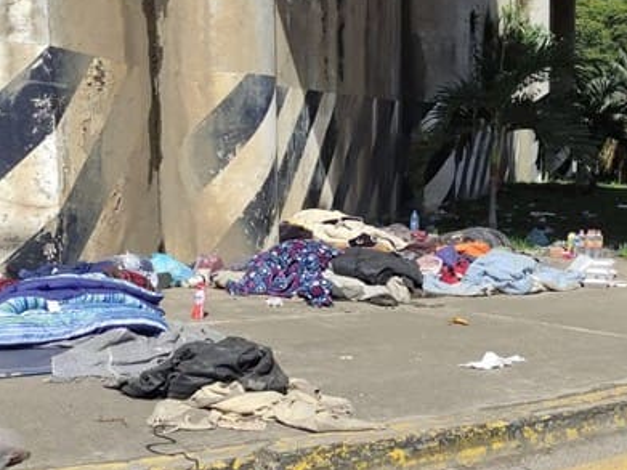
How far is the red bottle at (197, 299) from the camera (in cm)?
700.0
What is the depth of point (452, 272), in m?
9.105
